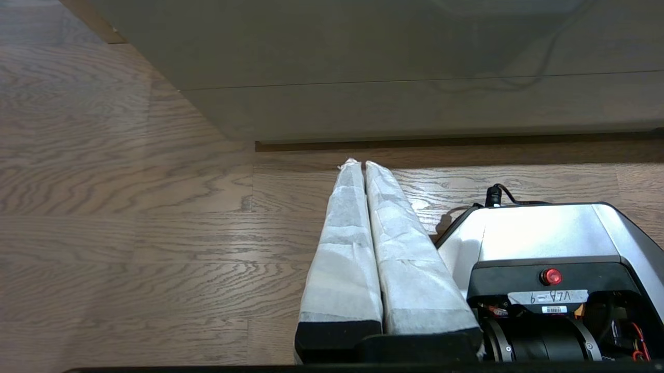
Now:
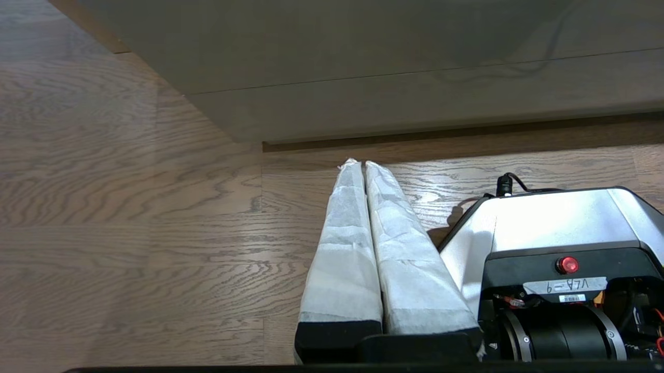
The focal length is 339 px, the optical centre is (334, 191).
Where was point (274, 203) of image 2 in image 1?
[264, 203]
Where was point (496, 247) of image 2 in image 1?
[483, 257]
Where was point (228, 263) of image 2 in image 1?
[215, 261]
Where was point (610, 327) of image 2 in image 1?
[589, 339]
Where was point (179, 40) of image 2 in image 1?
[178, 34]
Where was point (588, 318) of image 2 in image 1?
[568, 329]
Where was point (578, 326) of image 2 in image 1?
[559, 337]
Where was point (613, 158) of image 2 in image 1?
[598, 174]
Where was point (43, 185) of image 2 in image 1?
[27, 174]
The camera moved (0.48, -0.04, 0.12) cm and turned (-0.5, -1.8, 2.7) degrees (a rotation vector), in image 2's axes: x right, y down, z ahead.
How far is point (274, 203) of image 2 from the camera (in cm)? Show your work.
Match in image 1: (264, 203)
Lens distortion: small
Corrected for the turn = (264, 203) rotated by (0.5, 1.8, -2.7) degrees = (276, 203)
Shift in x = 276 − 274 = 2 px, too small to triangulate
Depth ≈ 87.7 cm
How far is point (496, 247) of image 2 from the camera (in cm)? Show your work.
Match in image 1: (483, 257)
Lens distortion: small
Corrected for the turn = (483, 257) rotated by (0.5, 1.8, -2.7) degrees = (499, 247)
Shift in x = 499 − 496 = 3 px, too small to triangulate
Depth ≈ 57.3 cm
